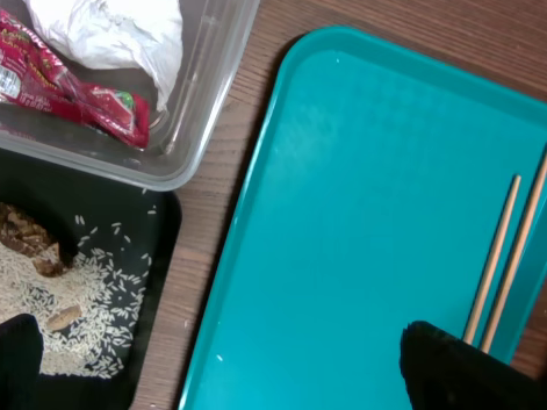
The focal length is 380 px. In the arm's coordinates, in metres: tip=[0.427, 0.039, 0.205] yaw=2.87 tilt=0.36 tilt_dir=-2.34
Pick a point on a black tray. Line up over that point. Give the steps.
Black tray: at (155, 229)
Spot straight below the gripper: (176, 208)
Offset right in the picture ≈ -0.017 m
Offset up in the picture ≈ -0.017 m
Picture right, in the arm's axes = (cos(yaw), sin(yaw)) = (cos(2.87), sin(2.87)) = (-0.963, 0.268)
Picture up, in the arm's axes = (-sin(yaw), cos(yaw)) = (-0.268, -0.963)
Move = offset right × picture right + offset up × picture up = -0.017 × (-0.963, 0.268) + (-0.017) × (-0.268, -0.963) = (0.021, 0.012) m
New position = tip + move = (0.427, 0.039) + (0.021, 0.012) = (0.448, 0.051) m
Length of the move = √(0.021² + 0.012²) = 0.024 m
Lined up before the move (within 0.02 m)? 0.024 ≥ 0.02, so no
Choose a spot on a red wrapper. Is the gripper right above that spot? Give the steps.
Red wrapper: at (49, 86)
Spot straight below the gripper: (176, 208)
Offset right in the picture ≈ -0.079 m
Offset up in the picture ≈ 0.084 m
Picture right, in the arm's axes = (cos(yaw), sin(yaw)) = (cos(2.87), sin(2.87)) = (-0.963, 0.268)
Picture up, in the arm's axes = (-sin(yaw), cos(yaw)) = (-0.268, -0.963)
Move = offset right × picture right + offset up × picture up = -0.079 × (-0.963, 0.268) + 0.084 × (-0.268, -0.963) = (0.054, -0.102) m
New position = tip + move = (0.427, 0.039) + (0.054, -0.102) = (0.481, -0.063) m
Length of the move = √(0.054² + (-0.102)²) = 0.115 m
Lined up (within 0.02 m)? 0.115 ≥ 0.02, so no
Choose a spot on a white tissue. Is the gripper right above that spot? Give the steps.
White tissue: at (117, 26)
Spot straight below the gripper: (176, 208)
Offset right in the picture ≈ -0.038 m
Offset up in the picture ≈ 0.124 m
Picture right, in the arm's axes = (cos(yaw), sin(yaw)) = (cos(2.87), sin(2.87)) = (-0.963, 0.268)
Picture up, in the arm's axes = (-sin(yaw), cos(yaw)) = (-0.268, -0.963)
Move = offset right × picture right + offset up × picture up = -0.038 × (-0.963, 0.268) + 0.124 × (-0.268, -0.963) = (0.003, -0.130) m
New position = tip + move = (0.427, 0.039) + (0.003, -0.130) = (0.430, -0.091) m
Length of the move = √(0.003² + (-0.130)²) = 0.130 m
Lined up (within 0.02 m)? 0.130 ≥ 0.02, so no
